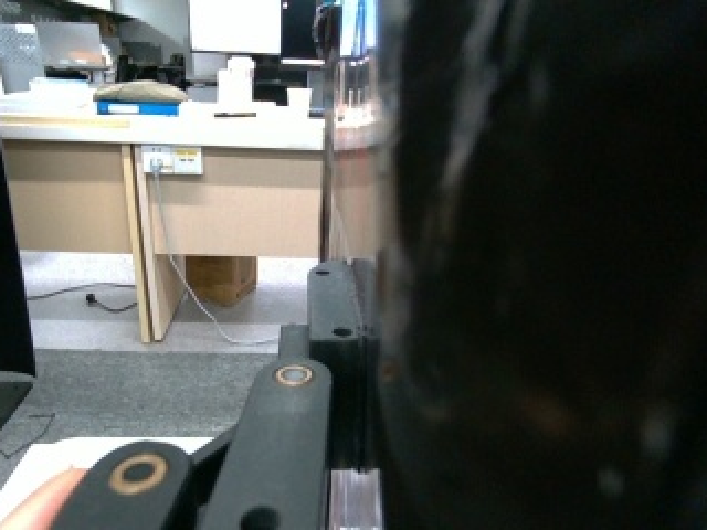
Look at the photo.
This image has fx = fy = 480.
Question: What's the distance from my viewpoint to the wooden desk at (x=184, y=166)? Measure in m.
Answer: 1.37

Question: Give the depth of the spot at pixel (x=129, y=89) relative to the camera. Measure in m.
Answer: 1.42

Question: how far apart the spot at pixel (x=208, y=140) and the wooden desk at (x=184, y=166)
Measure in m.
Answer: 0.11

Question: Let me know the depth of the spot at pixel (x=208, y=140). Measure in m.
Answer: 1.34

Question: How far is the spot at pixel (x=268, y=34) from where the picture was taken? Measure in m.
Answer: 3.53

Question: what depth is the spot at pixel (x=277, y=164) at
Measure in m.
Answer: 1.40

